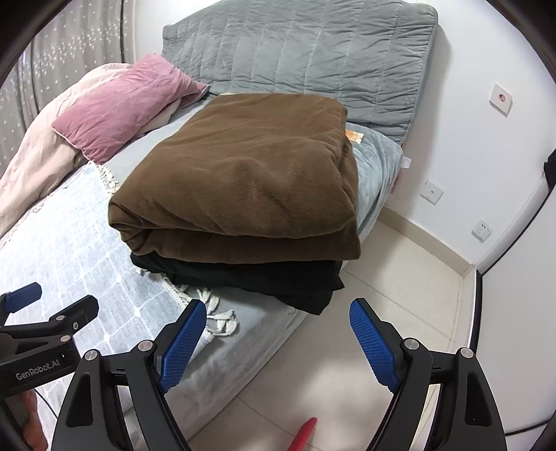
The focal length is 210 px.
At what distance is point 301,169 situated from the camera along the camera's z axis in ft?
0.425

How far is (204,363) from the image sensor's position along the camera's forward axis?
0.210 meters

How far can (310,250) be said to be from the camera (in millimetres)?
183

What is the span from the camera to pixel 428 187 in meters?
0.701

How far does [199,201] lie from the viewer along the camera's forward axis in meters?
0.144

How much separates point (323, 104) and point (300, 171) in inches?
7.22

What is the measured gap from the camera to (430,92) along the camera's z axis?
1.556ft

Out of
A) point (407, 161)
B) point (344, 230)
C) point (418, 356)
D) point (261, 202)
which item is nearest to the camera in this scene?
point (418, 356)

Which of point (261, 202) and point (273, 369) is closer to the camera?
point (261, 202)

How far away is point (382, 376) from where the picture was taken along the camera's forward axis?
6.7cm

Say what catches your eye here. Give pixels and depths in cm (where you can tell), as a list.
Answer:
- tiled floor [382, 305]: 66.5 cm
- folded brown garment [243, 177]: 14.1 cm
- pink pillow [122, 101]: 53.5 cm
- grey quilt [306, 52]

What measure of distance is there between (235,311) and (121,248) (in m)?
0.239

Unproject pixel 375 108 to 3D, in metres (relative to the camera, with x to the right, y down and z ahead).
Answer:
(0.308, -0.432, 0.545)

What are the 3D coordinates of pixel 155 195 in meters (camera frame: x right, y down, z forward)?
(-0.100, -0.038, 0.150)

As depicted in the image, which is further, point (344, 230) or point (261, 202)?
point (344, 230)

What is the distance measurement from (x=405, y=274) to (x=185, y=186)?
0.852 m

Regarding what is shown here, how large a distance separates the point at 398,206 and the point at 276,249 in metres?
0.852

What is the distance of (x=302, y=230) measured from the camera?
5.45 inches
